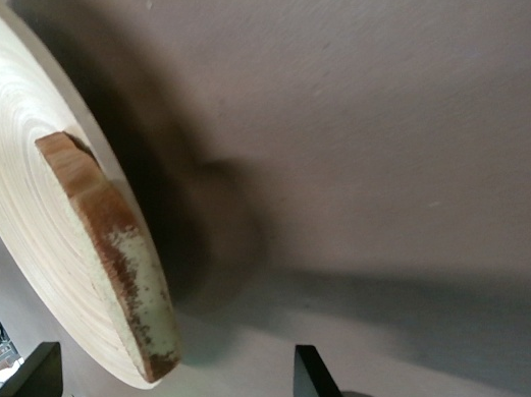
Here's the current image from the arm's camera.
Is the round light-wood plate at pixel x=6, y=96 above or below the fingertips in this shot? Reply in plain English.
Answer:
The round light-wood plate at pixel x=6, y=96 appears above the fingertips in the shot.
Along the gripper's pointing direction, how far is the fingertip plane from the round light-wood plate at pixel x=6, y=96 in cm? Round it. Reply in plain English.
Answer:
The round light-wood plate is 14 cm ahead.
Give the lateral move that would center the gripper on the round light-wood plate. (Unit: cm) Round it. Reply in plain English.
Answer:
Best guess: 13 cm to the left.
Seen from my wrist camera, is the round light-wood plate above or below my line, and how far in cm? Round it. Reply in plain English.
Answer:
Roughly 13 cm up.
